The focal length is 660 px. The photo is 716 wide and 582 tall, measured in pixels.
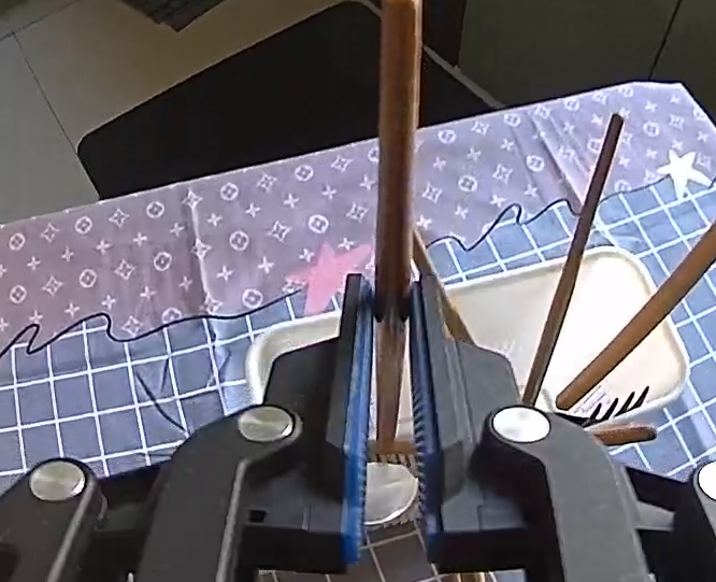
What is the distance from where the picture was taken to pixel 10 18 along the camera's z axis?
1.494 meters

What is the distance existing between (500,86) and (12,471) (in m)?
1.156

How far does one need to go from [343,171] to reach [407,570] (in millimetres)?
259

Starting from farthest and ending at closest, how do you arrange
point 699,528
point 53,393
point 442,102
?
point 442,102, point 53,393, point 699,528

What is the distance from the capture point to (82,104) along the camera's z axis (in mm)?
1415

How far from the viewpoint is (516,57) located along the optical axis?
1157mm

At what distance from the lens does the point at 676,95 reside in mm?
474

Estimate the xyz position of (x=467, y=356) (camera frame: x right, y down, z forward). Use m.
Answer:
(0.017, 0.010, 0.102)

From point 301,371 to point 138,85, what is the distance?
4.948 feet

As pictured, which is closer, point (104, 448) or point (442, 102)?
point (104, 448)

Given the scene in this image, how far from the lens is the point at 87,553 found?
0.072 m

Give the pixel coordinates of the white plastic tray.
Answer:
(650, 343)

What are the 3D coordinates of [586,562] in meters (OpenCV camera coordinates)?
(0.023, 0.030, 0.063)

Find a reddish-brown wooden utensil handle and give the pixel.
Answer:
(399, 117)

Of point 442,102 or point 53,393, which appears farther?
point 442,102

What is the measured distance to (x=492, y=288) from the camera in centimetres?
23.6

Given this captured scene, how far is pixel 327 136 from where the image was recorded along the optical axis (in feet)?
4.425

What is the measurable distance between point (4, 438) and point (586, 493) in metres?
0.380

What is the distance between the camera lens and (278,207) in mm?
430
